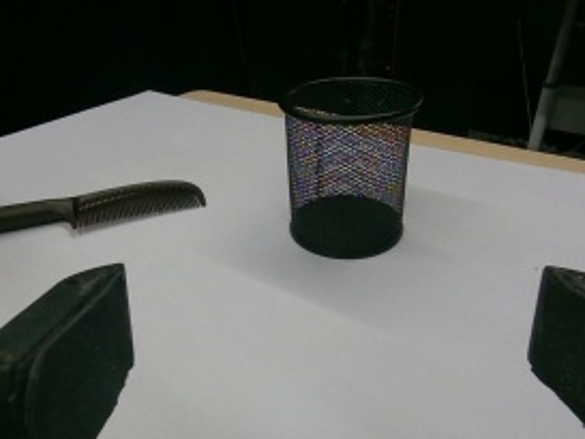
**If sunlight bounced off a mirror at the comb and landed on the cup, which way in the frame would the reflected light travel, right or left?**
Right.

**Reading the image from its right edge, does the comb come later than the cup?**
Yes.

